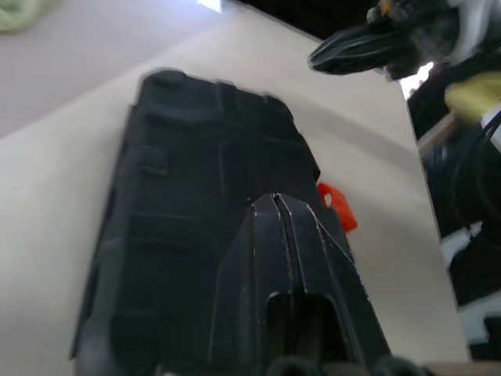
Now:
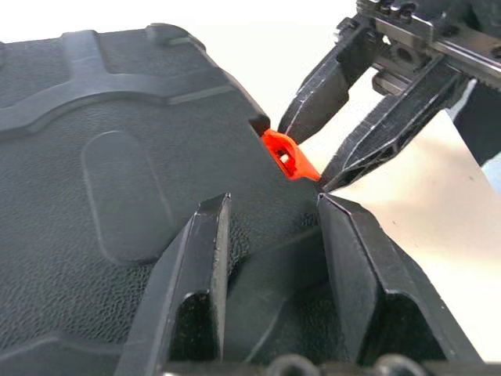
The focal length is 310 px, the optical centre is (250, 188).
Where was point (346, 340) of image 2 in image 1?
on the gripper
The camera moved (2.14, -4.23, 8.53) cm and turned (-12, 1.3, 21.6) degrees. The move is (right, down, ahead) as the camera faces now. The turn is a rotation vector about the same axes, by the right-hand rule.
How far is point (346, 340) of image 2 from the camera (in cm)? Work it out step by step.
Match in image 1: it moves with the camera, so can't triangulate
Depth ≈ 7.1 cm
